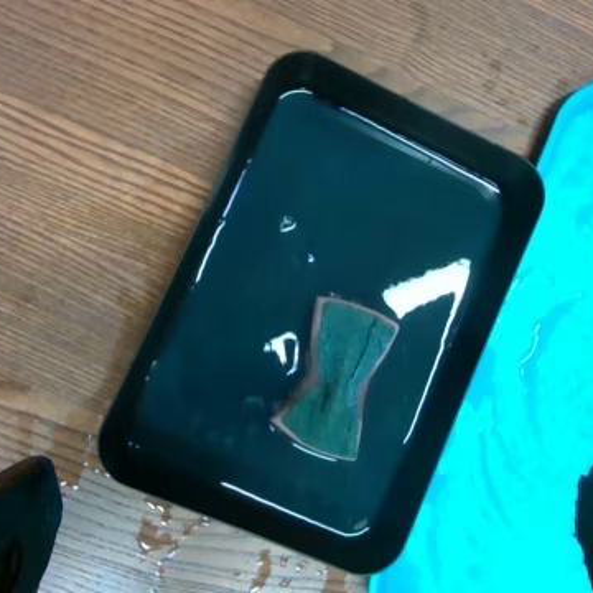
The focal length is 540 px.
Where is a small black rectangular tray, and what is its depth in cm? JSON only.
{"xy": [282, 412], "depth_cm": 32.7}
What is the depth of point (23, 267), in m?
0.327
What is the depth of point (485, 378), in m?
0.364
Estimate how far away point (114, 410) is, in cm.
30.7
